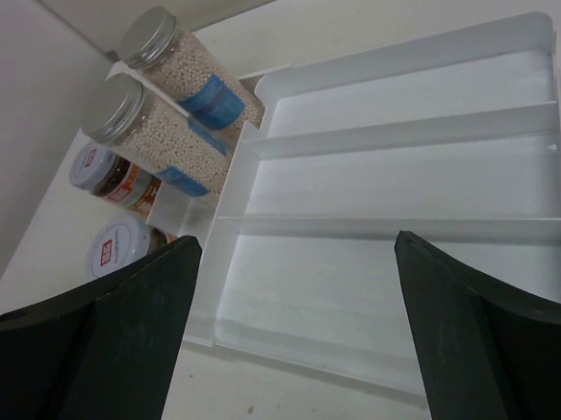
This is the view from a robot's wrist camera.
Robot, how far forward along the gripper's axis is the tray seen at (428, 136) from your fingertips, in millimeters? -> 145 mm
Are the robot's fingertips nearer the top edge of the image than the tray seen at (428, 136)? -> no
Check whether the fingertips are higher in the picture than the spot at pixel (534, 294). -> yes
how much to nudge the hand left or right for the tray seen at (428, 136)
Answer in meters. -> 0.10 m right
